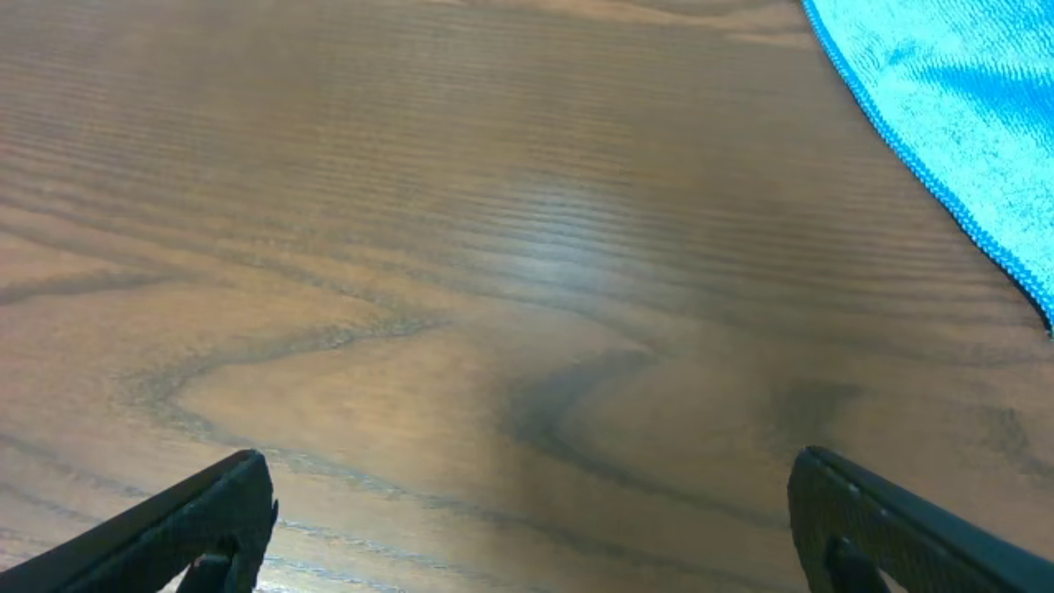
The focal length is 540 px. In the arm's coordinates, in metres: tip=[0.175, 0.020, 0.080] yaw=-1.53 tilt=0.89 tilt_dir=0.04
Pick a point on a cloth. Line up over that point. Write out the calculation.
Cloth: pixel (942, 60)
Going straight down, the gripper lands at: (519, 521)
Error right in the picture ≈ 0.205 m
Error up in the picture ≈ 0.209 m
Picture right, in the arm's axes = (cos(yaw), sin(yaw)) = (cos(-1.53), sin(-1.53)) = (0.041, -0.999)
Picture up, in the arm's axes = (-sin(yaw), cos(yaw)) = (0.999, 0.041)
Move = error right × picture right + error up × picture up = 0.205 × (0.041, -0.999) + 0.209 × (0.999, 0.041) = (0.217, -0.196) m
Goal = tip + move = (0.175, 0.020) + (0.217, -0.196) = (0.392, -0.176) m
Length of the move = √(0.217² + (-0.196)²) = 0.292 m
Lined up to begin with (within 0.02 m)? 0.292 ≥ 0.02, so no
